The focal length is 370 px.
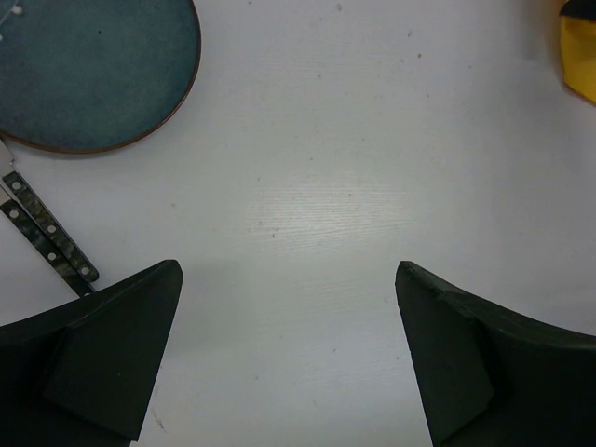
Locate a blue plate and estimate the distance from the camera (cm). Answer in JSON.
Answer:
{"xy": [94, 65], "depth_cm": 32.2}

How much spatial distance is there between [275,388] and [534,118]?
0.450m

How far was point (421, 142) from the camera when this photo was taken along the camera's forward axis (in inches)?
16.28

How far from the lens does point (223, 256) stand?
13.98 inches

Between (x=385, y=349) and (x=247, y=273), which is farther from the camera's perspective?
(x=385, y=349)

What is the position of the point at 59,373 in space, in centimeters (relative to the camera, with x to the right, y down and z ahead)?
(-5.1, 3.1, 7.6)

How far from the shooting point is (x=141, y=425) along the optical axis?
0.381ft

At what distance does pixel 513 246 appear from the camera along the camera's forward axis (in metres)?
0.444

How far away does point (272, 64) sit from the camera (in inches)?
14.64

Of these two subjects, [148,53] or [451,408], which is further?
[148,53]

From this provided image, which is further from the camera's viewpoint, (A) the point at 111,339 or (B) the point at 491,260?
(B) the point at 491,260

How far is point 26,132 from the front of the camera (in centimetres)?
30.0

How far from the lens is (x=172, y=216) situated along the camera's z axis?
0.345m

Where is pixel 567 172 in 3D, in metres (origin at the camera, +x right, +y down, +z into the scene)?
(0.348, -0.073, 0.469)

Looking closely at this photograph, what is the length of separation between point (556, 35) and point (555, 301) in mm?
344

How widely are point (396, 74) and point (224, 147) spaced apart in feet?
0.693

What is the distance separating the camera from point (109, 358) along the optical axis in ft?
0.314

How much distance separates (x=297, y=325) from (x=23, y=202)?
27.1 cm
